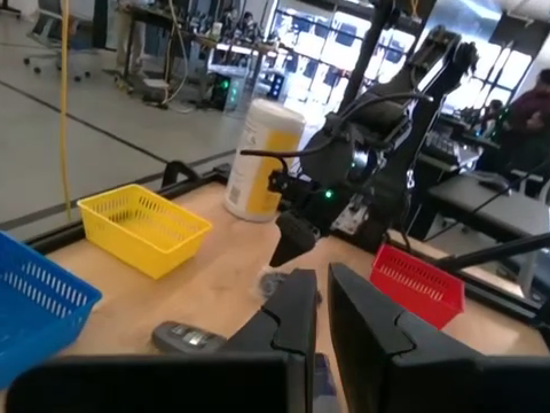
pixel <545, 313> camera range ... 0.672 m
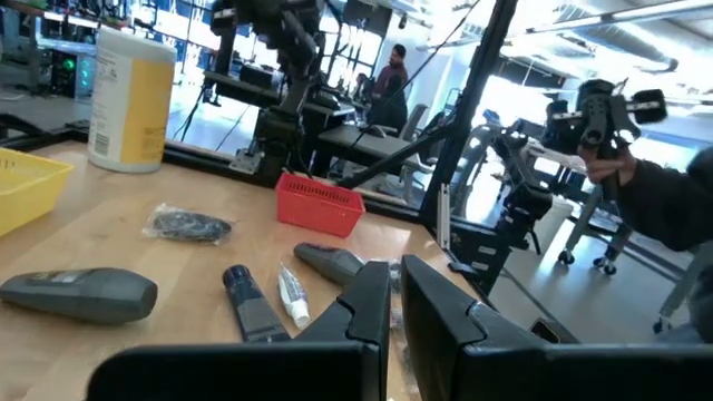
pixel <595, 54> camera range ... 4.459 m
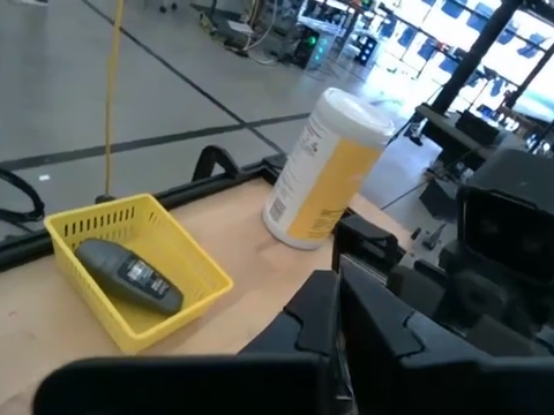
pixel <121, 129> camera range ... 2.193 m
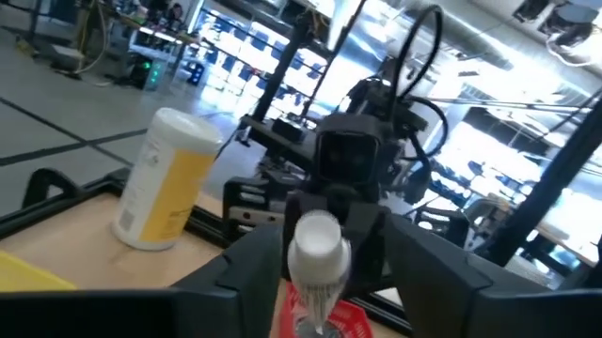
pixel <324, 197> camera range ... 0.222 m
